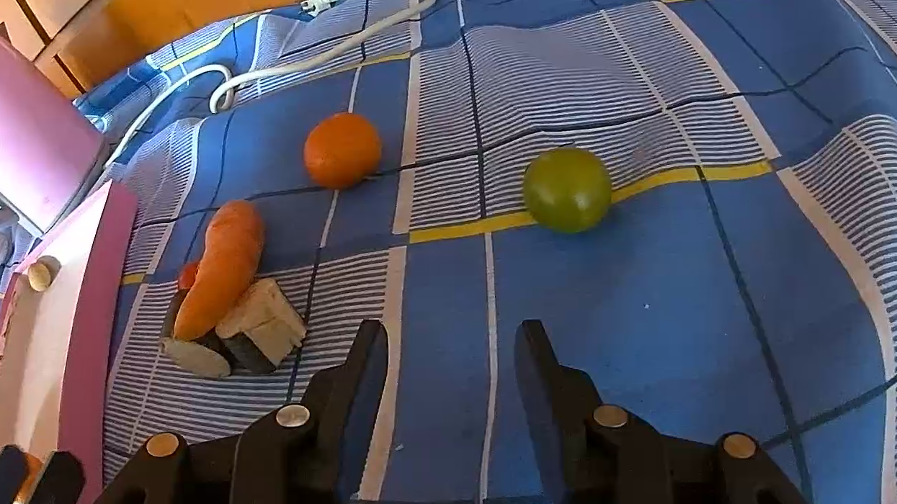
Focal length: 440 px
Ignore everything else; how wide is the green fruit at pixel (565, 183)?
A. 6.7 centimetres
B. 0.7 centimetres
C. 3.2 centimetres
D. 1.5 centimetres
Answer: C.
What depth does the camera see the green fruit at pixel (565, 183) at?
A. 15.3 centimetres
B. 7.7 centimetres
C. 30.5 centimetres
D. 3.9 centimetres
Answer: A.
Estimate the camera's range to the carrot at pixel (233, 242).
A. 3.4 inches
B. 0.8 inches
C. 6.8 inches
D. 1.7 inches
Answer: C.
